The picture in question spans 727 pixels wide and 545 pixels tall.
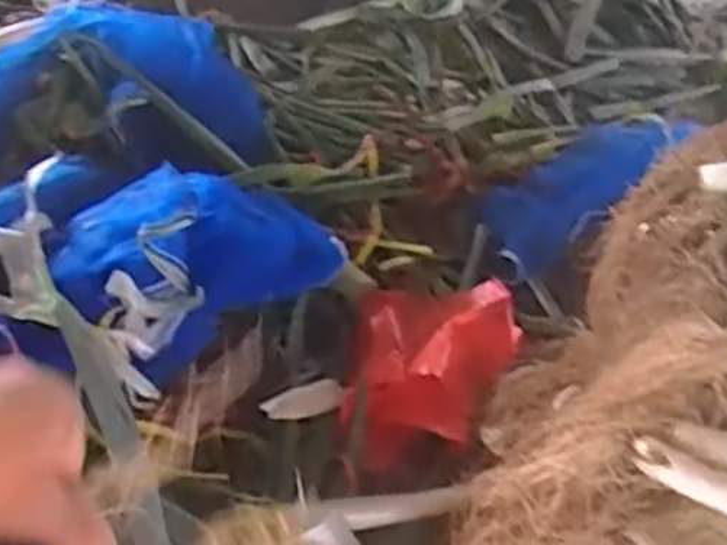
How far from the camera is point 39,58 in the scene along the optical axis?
1.257 m

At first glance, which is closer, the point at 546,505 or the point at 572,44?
the point at 546,505

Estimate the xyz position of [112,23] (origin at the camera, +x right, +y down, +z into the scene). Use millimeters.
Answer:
(-388, -385, 1280)

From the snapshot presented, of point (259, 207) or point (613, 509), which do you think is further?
point (259, 207)

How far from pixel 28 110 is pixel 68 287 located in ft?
1.250

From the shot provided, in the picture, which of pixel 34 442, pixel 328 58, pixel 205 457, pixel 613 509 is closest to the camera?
pixel 34 442

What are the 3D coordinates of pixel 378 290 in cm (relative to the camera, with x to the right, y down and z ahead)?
(1.8, 2.3, 107.9)

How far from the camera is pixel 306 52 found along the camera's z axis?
1.471 metres

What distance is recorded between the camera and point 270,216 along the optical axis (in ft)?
3.328

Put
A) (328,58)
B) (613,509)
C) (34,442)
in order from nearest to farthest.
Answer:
(34,442)
(613,509)
(328,58)

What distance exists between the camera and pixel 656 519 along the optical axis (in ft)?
2.161

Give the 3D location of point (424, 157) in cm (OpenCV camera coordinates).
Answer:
(9.0, -17.2, 125.7)

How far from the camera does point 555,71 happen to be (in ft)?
4.747

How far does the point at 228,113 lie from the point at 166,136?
0.251 m

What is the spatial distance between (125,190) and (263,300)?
0.213 meters

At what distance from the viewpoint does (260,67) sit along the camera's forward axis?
4.473 ft

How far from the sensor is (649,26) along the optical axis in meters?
1.566

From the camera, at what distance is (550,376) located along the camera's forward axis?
88.0cm

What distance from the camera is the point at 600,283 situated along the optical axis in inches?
33.18

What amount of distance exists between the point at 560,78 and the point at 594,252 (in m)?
0.672

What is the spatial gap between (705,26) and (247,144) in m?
0.895

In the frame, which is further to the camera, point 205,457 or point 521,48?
point 521,48

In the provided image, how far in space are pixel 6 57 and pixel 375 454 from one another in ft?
2.586
